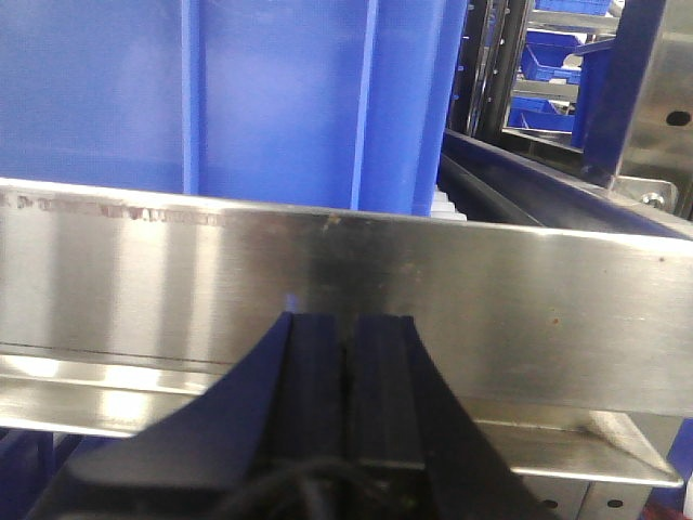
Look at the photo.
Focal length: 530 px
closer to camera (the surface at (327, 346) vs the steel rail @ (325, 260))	the surface at (327, 346)
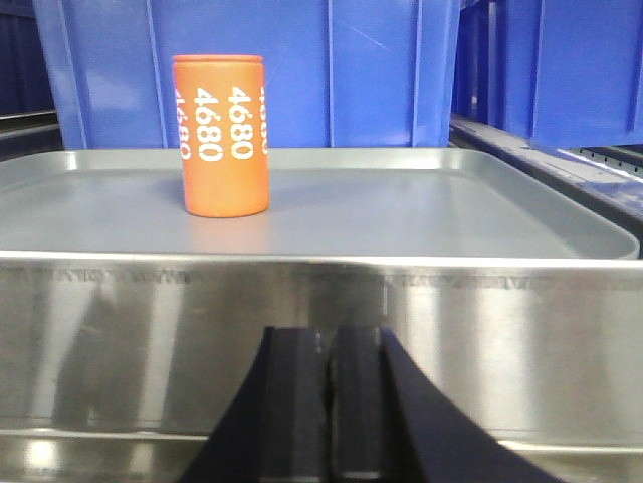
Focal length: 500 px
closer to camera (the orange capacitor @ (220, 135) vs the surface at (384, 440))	the surface at (384, 440)
